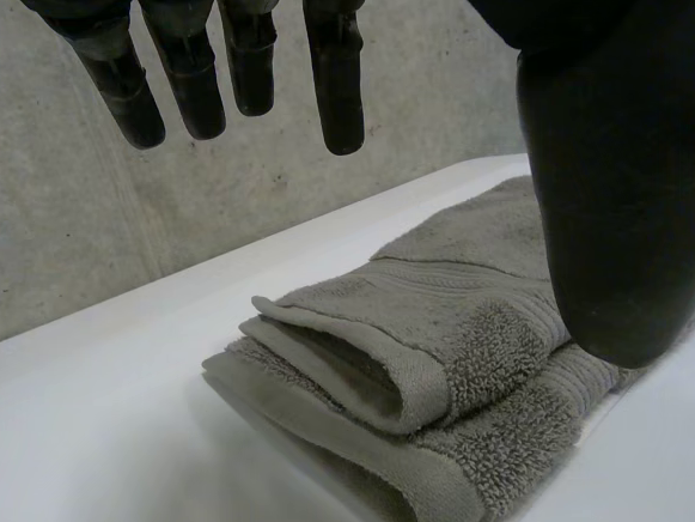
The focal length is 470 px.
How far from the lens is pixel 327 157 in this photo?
75.2 centimetres

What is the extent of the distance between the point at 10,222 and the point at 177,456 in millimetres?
409

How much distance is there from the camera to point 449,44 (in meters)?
0.90

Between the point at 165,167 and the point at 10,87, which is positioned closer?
the point at 10,87

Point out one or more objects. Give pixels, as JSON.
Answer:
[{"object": "towel", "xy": [473, 319]}]

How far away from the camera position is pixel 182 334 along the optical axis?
39.6 cm

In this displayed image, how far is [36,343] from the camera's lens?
0.48m

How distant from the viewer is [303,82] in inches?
28.01

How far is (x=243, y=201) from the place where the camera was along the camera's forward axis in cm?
66.8

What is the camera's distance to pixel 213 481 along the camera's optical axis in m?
0.21

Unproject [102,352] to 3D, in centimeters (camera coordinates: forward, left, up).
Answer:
(40.5, 21.4, -8.0)

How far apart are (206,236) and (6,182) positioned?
0.756 feet

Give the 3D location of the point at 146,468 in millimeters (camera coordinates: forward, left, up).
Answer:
(235, 102, -106)

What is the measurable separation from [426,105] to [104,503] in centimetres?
82.0

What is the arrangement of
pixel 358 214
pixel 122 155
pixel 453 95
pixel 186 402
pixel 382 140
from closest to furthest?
pixel 186 402 < pixel 122 155 < pixel 358 214 < pixel 382 140 < pixel 453 95

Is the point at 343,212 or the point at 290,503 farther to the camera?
the point at 343,212

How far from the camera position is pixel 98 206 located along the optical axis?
553 mm

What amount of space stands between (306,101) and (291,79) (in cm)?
3.9
